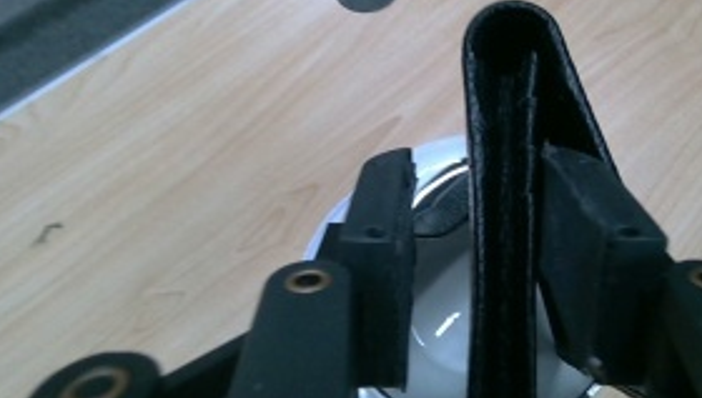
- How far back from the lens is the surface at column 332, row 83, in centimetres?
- I'd estimate 37.8 centimetres.
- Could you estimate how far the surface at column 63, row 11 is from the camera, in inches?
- That's 48.0 inches.
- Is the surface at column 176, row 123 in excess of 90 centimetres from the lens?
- no
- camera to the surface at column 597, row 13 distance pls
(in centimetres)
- About 38.0 centimetres.
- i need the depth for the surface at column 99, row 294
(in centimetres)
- Roughly 33.5 centimetres.
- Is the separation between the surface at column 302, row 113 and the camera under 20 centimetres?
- no
